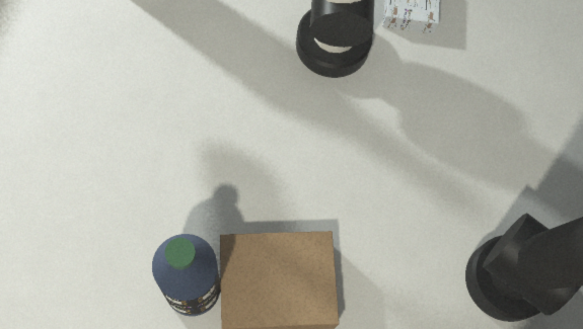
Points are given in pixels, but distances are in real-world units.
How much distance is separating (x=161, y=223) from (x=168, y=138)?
0.395ft

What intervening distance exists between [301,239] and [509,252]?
0.796 feet

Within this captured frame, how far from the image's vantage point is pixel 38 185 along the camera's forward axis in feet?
2.921

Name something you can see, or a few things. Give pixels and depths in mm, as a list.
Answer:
- box [412,1]: 998 mm

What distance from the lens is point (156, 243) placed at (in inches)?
34.41

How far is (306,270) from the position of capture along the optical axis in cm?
82.5

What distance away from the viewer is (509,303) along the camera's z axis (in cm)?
84.3

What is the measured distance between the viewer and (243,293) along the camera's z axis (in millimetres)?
809

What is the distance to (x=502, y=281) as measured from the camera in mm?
801

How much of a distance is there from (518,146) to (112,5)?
2.024 ft

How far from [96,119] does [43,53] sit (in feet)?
0.433

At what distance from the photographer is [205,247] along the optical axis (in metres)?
0.726

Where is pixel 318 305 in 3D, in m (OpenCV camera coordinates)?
(0.032, 0.168, 0.811)

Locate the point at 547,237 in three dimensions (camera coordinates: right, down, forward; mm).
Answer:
(252, 72, 676)

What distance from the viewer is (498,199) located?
0.929 m
